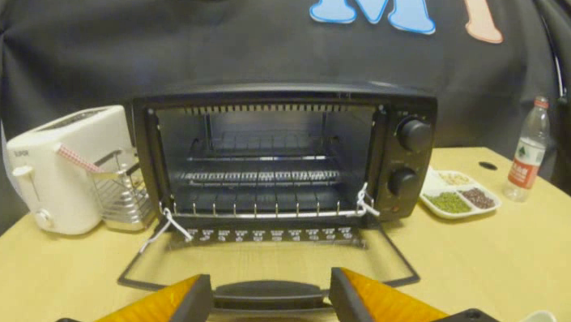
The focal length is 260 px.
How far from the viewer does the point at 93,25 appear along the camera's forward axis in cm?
44.3

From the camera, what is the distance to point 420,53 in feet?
1.901

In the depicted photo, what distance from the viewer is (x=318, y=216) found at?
1.047 feet

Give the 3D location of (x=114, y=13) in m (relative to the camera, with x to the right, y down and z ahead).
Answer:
(-0.419, -0.429, 0.445)

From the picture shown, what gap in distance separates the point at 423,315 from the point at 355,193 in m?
0.254

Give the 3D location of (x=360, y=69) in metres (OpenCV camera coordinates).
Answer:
(0.191, -0.256, 0.589)

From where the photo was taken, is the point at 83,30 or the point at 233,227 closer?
the point at 233,227

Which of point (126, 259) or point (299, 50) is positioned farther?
point (299, 50)

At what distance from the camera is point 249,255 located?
0.288m

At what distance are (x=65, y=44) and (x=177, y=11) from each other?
1.137 ft

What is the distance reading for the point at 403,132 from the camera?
26.6 centimetres

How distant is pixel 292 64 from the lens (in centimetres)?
57.3

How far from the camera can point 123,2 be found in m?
0.436

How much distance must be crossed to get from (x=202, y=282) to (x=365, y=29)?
66.6 centimetres

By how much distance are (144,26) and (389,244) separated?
70.7 cm

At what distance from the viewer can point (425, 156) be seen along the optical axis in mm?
283

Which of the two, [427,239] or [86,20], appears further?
[86,20]
